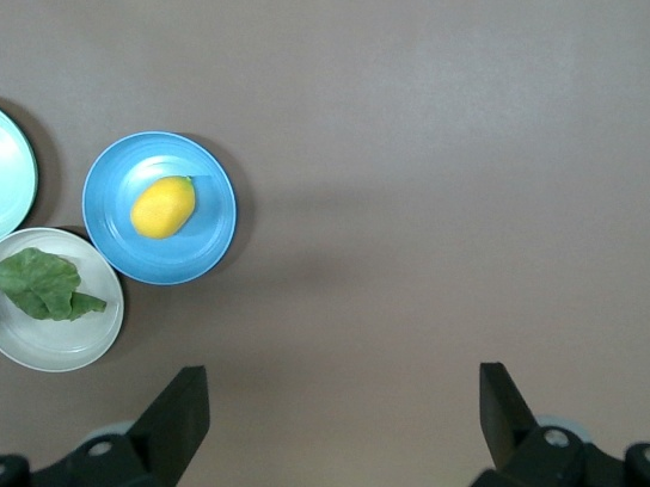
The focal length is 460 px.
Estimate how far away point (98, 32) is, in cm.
57.6
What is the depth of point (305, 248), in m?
0.598
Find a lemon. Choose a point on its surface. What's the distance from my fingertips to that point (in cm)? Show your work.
Where the fingertips would meet: pixel (345, 370), depth: about 16.4 cm
Lemon: pixel (161, 205), depth: about 53.3 cm
Forward = object depth - fingertip depth = 53.3 - 16.4 = 36.9 cm
Right of the fingertips: about -23.7 cm
Down from the fingertips: about -5.6 cm
Distance = sqrt(forward^2 + right^2 + down^2) = sqrt(36.9^2 + (-23.7)^2 + (-5.6)^2) = 44.2 cm
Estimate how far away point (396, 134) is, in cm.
57.8
